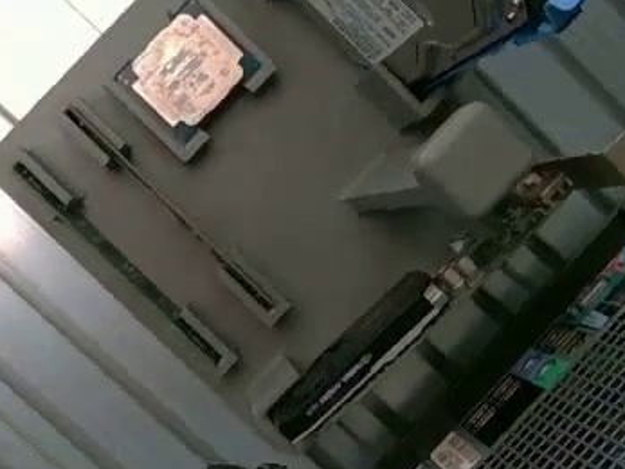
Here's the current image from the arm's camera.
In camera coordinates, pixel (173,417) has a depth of 14.3 inches.
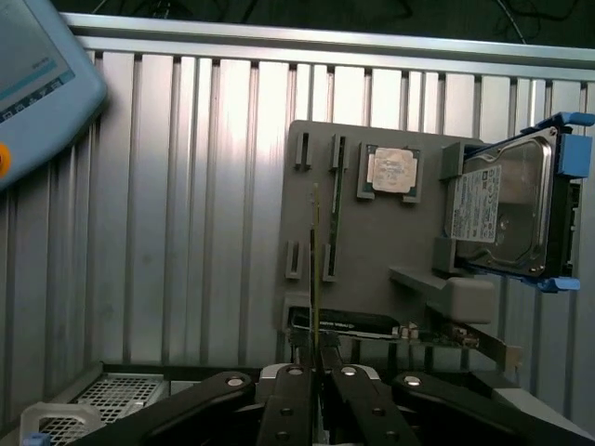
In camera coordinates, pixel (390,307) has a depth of 14.8 inches.
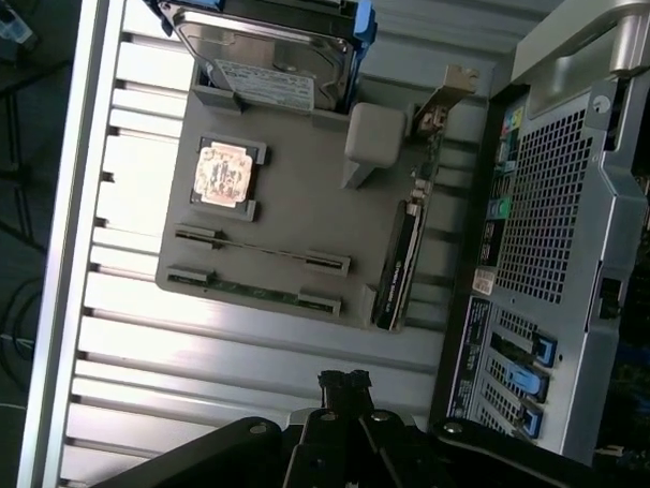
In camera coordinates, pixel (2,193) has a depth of 45.5 inches.
